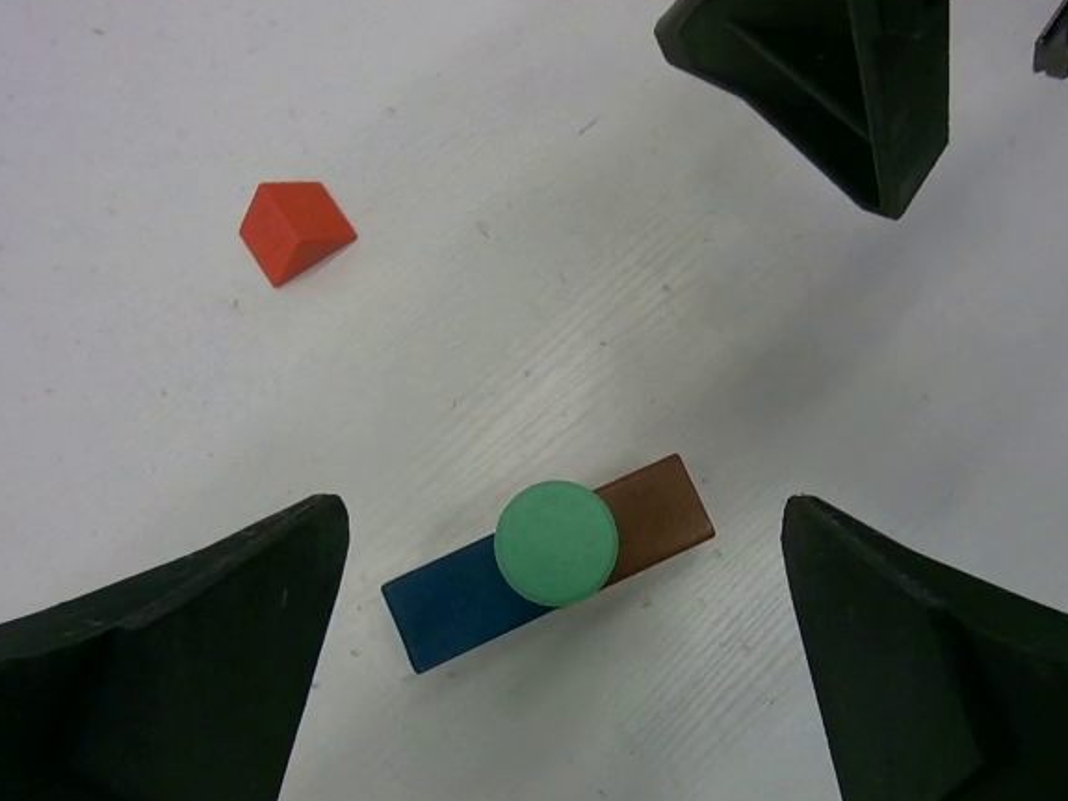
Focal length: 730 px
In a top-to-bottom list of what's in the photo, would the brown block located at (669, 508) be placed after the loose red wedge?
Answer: Yes.
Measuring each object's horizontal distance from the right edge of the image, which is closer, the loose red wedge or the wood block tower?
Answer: The wood block tower.
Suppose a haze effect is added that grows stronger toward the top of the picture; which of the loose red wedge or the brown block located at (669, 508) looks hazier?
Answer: The loose red wedge.
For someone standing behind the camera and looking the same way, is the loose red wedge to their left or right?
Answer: Left.
